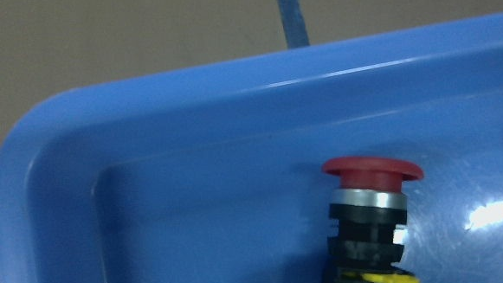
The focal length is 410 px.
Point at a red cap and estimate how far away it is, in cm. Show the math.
Position in the image: (368, 173)
Edges: (322, 169), (422, 177)
Apparent size = √((422 - 322)² + (177 - 169)²) = 100 px
Physical size ≈ 4.1 cm
Distance from the camera = focal length · physical size / apparent size = 410 · 4.1 / 100 = 16.8 cm
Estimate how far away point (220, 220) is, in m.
0.186
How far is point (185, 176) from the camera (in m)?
0.186
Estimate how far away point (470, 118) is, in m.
0.191
